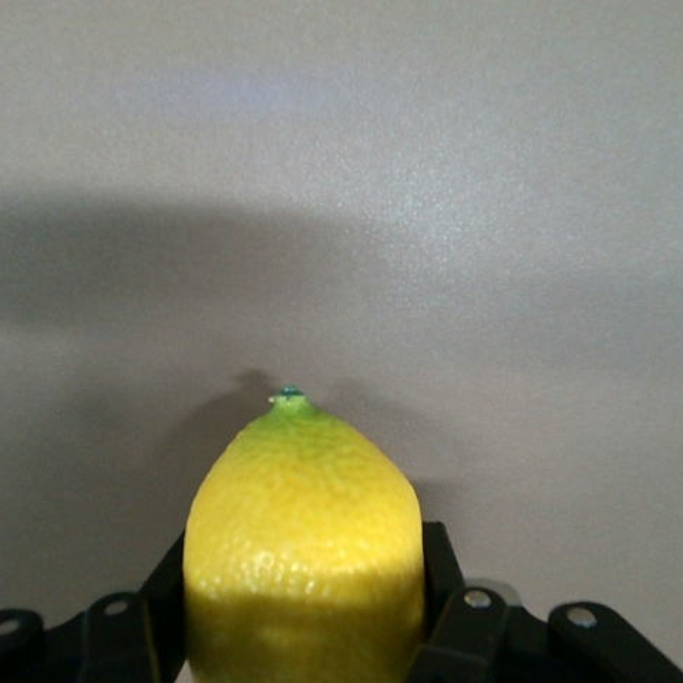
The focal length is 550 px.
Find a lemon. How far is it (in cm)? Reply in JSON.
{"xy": [306, 565], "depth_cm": 11.1}
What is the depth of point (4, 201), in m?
0.14
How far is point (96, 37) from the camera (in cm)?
13.4
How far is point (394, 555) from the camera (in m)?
0.12
